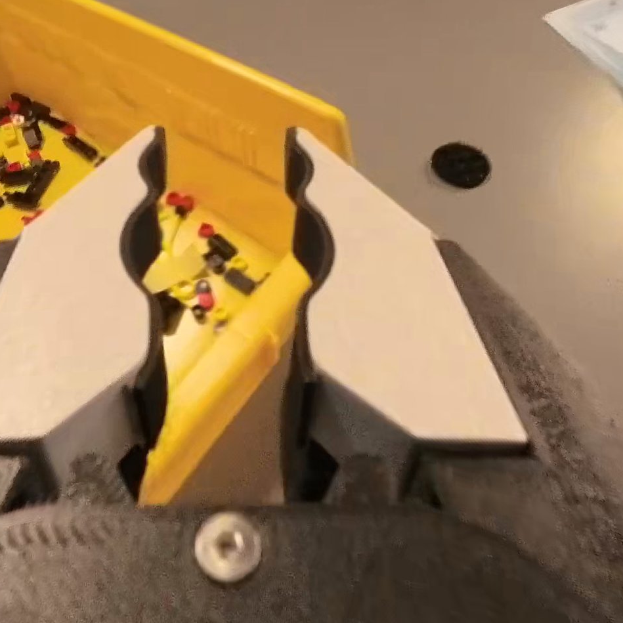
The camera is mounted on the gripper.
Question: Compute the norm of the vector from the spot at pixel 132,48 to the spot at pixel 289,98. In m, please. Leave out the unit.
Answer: 0.096

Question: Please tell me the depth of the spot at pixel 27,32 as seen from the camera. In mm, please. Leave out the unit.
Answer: 272

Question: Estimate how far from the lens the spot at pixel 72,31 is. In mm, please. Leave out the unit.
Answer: 244

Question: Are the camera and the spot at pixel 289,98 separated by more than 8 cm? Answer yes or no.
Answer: yes

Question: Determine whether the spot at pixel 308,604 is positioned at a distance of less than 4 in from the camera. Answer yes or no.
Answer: yes

